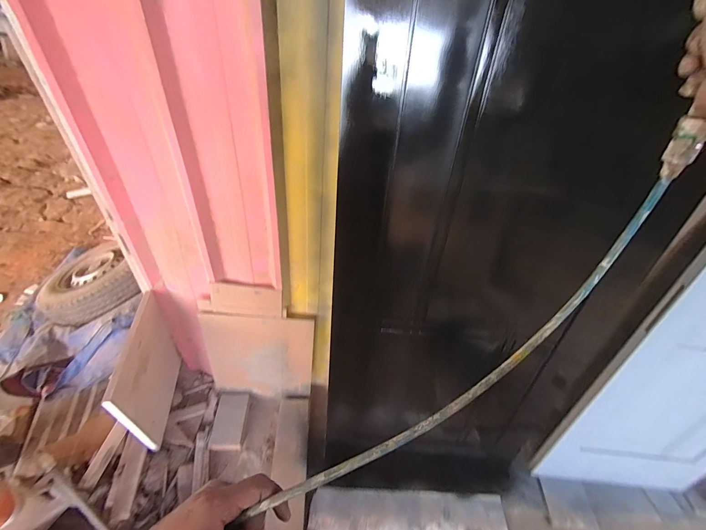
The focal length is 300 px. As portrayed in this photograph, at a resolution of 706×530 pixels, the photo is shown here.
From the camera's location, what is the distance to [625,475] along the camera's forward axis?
1155 millimetres

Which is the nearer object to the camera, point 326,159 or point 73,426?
point 326,159

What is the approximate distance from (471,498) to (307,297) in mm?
1138

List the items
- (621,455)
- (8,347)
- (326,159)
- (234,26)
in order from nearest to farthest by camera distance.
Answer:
(234,26)
(326,159)
(621,455)
(8,347)

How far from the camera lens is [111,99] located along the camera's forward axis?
2.515 ft

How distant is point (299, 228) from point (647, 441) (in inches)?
57.59

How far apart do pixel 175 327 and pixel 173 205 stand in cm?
61.9

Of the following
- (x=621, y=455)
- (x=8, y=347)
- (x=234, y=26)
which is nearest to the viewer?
(x=234, y=26)

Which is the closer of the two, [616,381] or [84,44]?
[84,44]

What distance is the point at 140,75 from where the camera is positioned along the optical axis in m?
0.70

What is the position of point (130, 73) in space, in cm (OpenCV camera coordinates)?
(-53.0, -45.4, 71.1)

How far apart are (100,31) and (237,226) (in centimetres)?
54.5

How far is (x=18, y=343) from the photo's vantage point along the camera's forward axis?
1673 millimetres

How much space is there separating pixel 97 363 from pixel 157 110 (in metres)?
1.30

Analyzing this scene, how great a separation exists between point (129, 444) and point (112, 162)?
1204mm

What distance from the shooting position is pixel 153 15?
631 mm

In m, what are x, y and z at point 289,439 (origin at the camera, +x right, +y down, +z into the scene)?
(-0.306, 0.839, 1.441)

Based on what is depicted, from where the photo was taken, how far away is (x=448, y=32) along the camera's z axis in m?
0.53

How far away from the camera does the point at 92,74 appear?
2.344 feet

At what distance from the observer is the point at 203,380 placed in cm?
158.5

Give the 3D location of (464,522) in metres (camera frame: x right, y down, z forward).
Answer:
(0.471, 1.088, 1.266)

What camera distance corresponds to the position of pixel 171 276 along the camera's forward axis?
3.841 feet

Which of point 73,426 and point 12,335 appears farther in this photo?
point 12,335
